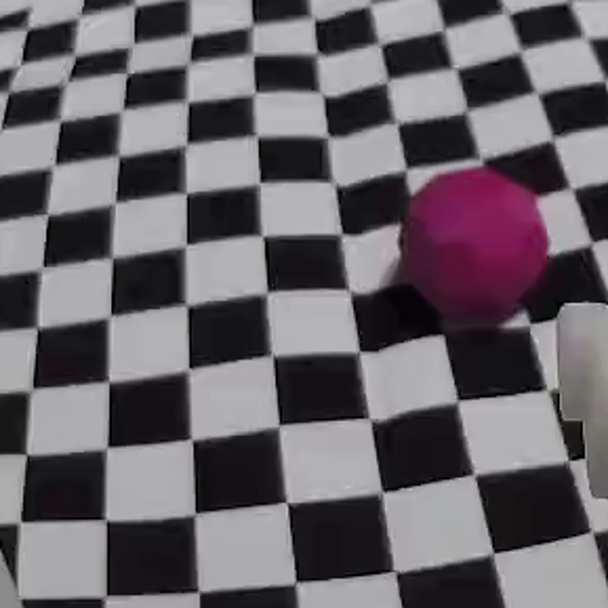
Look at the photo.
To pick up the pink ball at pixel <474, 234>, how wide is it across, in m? Best guess: 0.032 m.
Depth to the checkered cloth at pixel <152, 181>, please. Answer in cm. Close to 30.8 cm.
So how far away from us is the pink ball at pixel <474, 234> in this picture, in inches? The pink ball at pixel <474, 234> sits about 9.8 in away.
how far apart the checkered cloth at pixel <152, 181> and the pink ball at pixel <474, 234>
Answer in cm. The distance is about 10.6 cm.
